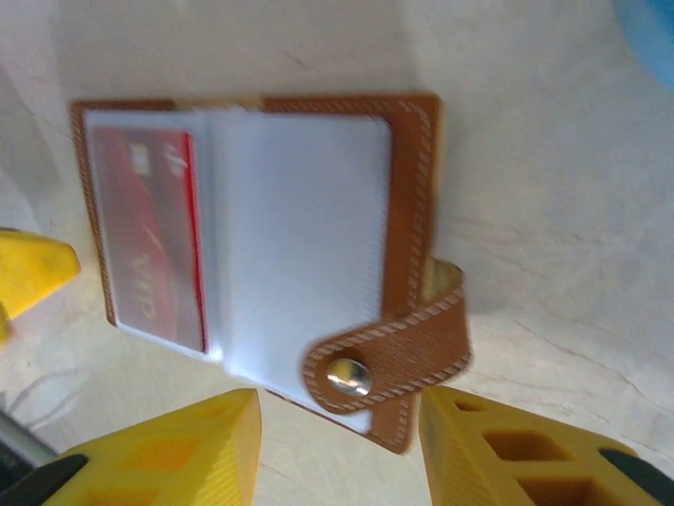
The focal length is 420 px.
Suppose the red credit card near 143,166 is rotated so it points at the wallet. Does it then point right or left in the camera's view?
right
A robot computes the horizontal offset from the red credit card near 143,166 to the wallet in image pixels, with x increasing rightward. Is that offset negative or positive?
positive
